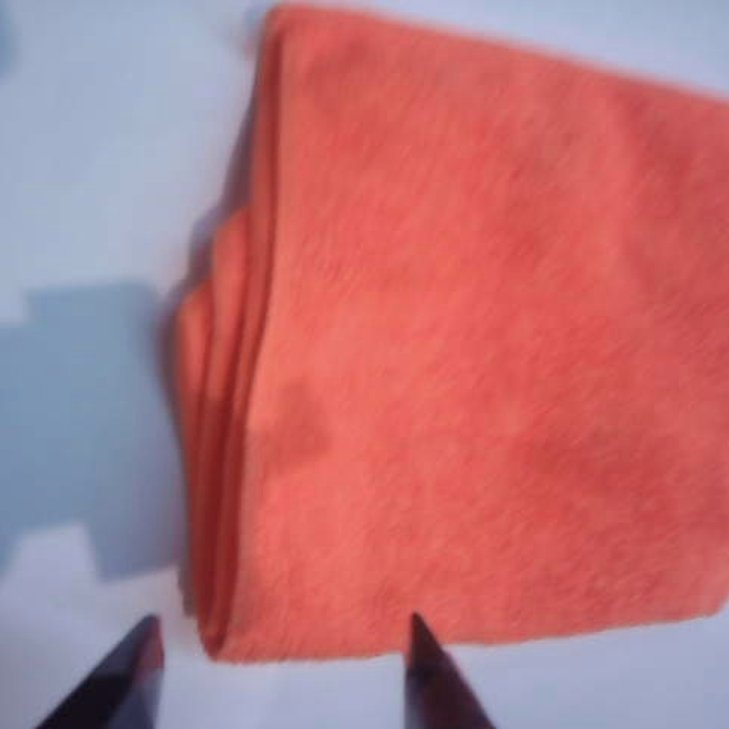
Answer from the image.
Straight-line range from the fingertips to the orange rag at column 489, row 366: 10.0 cm.
